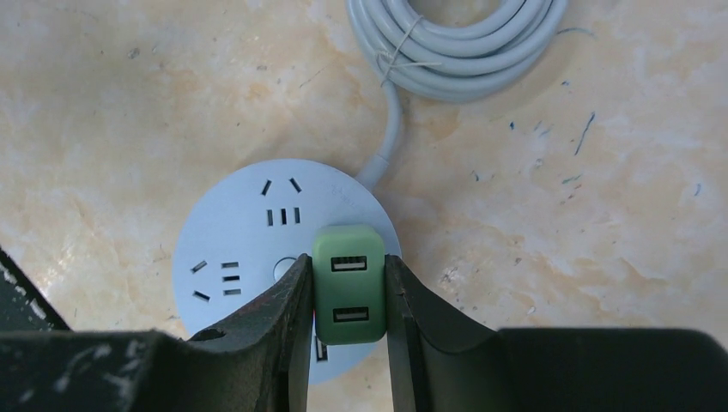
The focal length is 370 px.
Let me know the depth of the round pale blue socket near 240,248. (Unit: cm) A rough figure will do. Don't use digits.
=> Seventeen centimetres
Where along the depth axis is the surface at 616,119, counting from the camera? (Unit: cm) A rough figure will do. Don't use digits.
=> Twenty centimetres
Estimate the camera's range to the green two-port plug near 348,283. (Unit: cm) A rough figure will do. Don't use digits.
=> Thirteen centimetres
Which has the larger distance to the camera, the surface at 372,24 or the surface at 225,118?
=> The surface at 225,118
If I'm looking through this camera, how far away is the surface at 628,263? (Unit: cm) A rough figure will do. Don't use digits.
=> Twenty centimetres
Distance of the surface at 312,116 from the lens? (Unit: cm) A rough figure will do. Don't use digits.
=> Twenty-two centimetres
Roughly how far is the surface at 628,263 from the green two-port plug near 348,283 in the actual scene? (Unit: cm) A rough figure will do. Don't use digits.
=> Seventeen centimetres
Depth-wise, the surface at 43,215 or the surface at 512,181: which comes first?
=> The surface at 512,181
